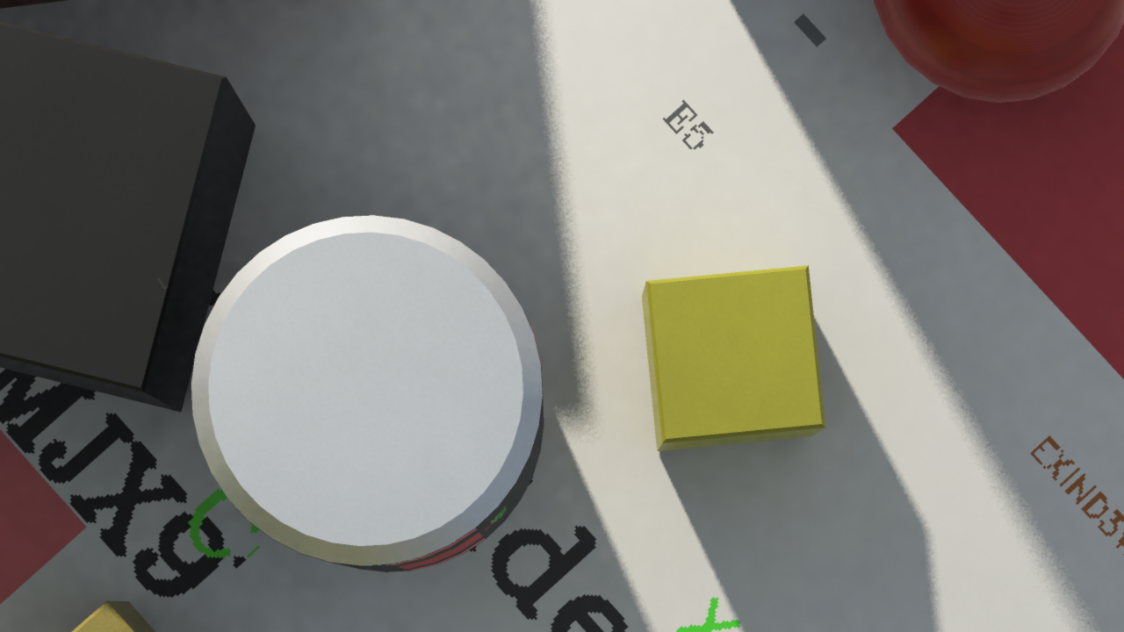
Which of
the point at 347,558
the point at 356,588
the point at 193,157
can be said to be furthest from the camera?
the point at 356,588

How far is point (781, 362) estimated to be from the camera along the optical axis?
720mm

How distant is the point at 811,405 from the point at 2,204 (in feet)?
0.626

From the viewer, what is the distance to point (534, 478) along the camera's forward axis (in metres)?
0.756

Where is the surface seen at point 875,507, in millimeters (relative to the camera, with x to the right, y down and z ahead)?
(77, 47, 755)

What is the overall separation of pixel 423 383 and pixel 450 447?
15 millimetres

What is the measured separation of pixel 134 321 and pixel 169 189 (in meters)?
0.031

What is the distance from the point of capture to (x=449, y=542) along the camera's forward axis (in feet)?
2.126

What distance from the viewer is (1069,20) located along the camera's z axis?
714 millimetres

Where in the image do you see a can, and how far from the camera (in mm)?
[370,394], 647 mm

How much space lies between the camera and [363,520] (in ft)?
2.115

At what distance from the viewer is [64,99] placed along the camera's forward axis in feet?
2.272

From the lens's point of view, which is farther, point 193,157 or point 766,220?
point 766,220

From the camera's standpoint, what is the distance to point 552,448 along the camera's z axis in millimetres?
756

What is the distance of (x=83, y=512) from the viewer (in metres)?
0.755

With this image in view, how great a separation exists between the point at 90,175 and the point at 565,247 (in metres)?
0.128

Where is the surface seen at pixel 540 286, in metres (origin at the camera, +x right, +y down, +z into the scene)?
(-0.005, -0.007, 0.760)

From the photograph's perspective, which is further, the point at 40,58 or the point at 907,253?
the point at 907,253
